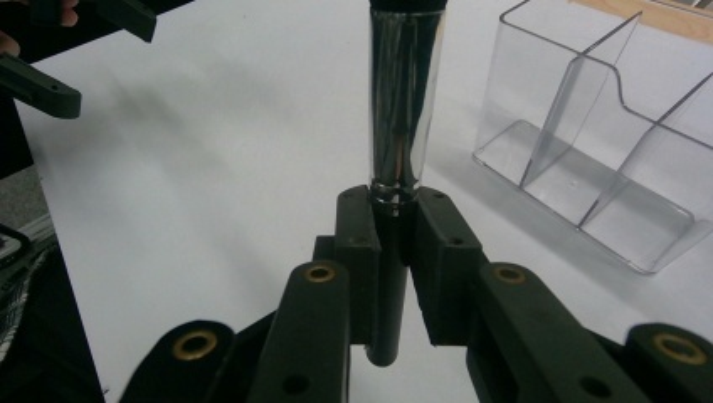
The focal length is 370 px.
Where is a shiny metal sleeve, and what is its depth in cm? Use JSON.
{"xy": [407, 34], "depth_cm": 7.1}
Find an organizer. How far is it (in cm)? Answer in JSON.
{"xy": [596, 130], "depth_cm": 17.2}
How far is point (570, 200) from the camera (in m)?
0.21
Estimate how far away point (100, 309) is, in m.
0.22
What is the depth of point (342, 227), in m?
0.09
